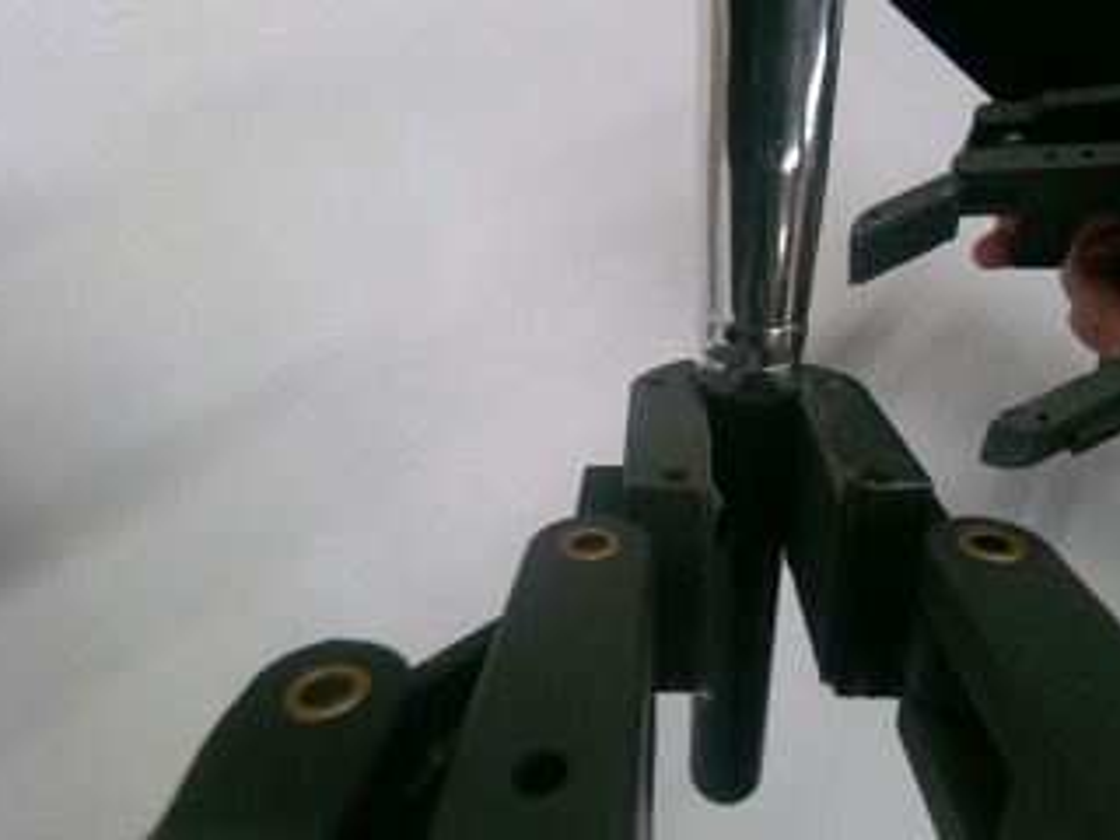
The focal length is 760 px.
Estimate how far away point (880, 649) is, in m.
0.083
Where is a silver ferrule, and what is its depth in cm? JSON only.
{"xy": [771, 40], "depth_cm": 7.8}
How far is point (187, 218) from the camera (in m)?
0.197
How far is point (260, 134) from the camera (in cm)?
22.0
